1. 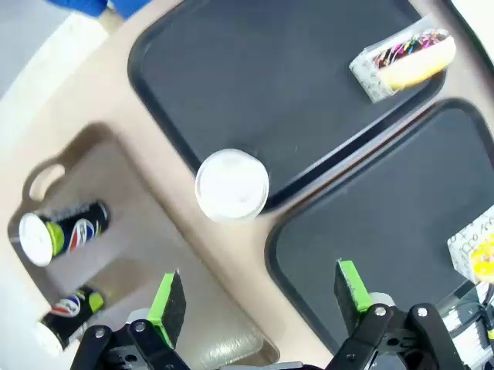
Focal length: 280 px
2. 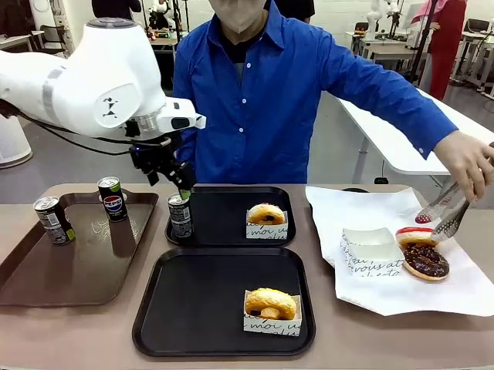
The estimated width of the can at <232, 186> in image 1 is 5.1 centimetres.
